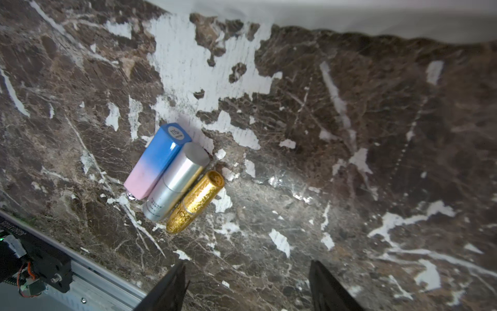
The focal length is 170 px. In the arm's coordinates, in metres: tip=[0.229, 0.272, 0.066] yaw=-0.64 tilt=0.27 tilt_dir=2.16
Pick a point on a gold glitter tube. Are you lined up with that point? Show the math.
Gold glitter tube: pixel (197, 199)
Spot straight below the gripper: (264, 197)
Offset right in the picture ≈ -0.051 m
Offset up in the picture ≈ 0.001 m
Picture right, in the arm's axes = (cos(yaw), sin(yaw)) = (cos(-0.64), sin(-0.64)) = (0.802, -0.597)
Picture up, in the arm's axes = (-sin(yaw), cos(yaw)) = (0.597, 0.802)
Move = offset right × picture right + offset up × picture up = -0.051 × (0.802, -0.597) + 0.001 × (0.597, 0.802) = (-0.040, 0.031) m
Goal = tip + move = (0.229, 0.272) + (-0.040, 0.031) = (0.189, 0.303) m
Length of the move = √((-0.040)² + 0.031²) = 0.051 m
Lined up (within 0.02 m)? 0.051 ≥ 0.02, so no
